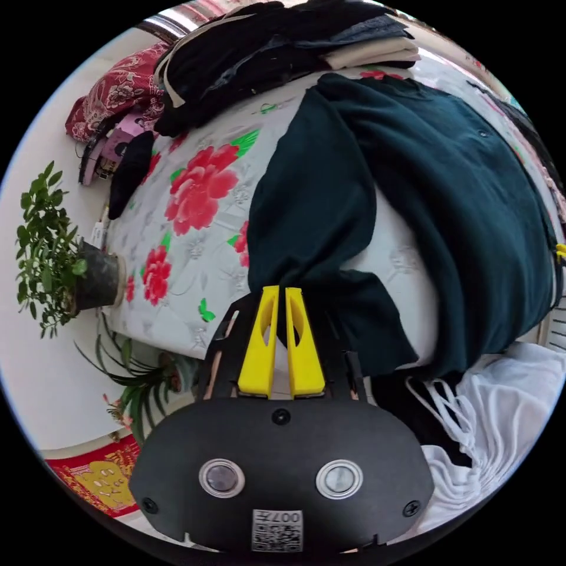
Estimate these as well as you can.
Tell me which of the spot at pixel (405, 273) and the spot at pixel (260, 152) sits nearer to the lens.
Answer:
The spot at pixel (405, 273)
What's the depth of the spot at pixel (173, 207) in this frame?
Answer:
10.1 inches
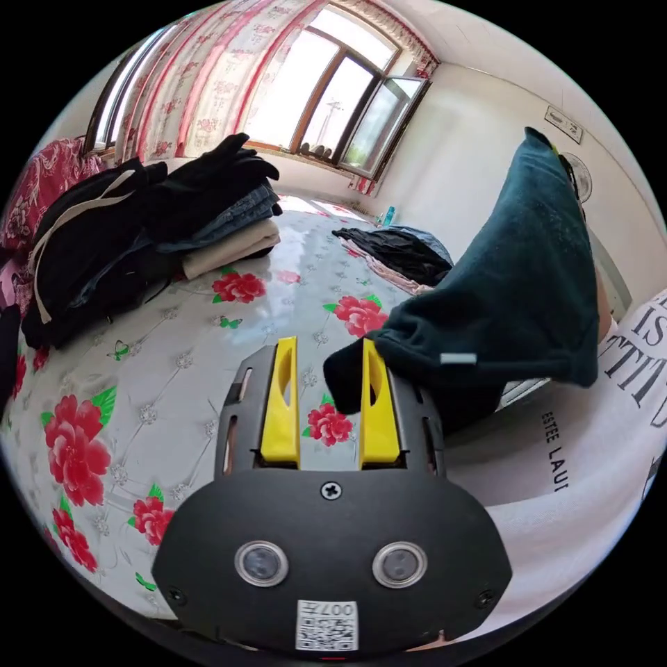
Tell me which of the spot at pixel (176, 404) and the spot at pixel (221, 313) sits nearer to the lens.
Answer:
The spot at pixel (176, 404)
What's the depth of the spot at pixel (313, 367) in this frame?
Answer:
14.3 inches
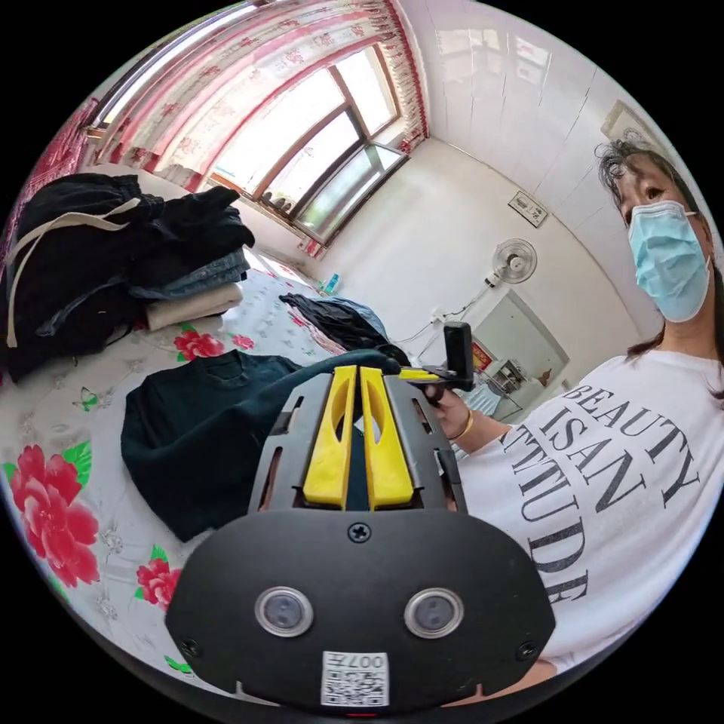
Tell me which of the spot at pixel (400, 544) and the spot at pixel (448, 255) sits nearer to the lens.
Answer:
The spot at pixel (400, 544)
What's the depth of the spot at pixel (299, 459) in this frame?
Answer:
2.7 inches
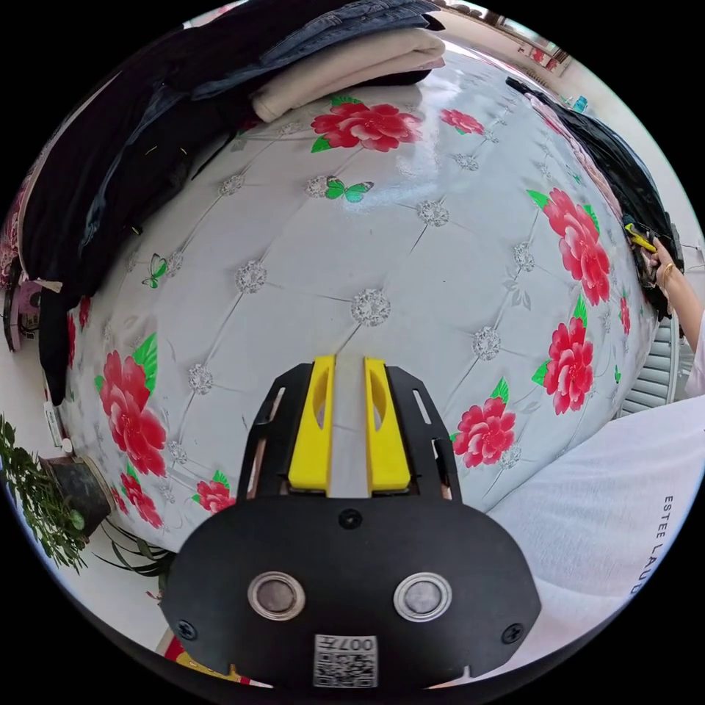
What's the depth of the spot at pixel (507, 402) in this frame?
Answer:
6.6 inches
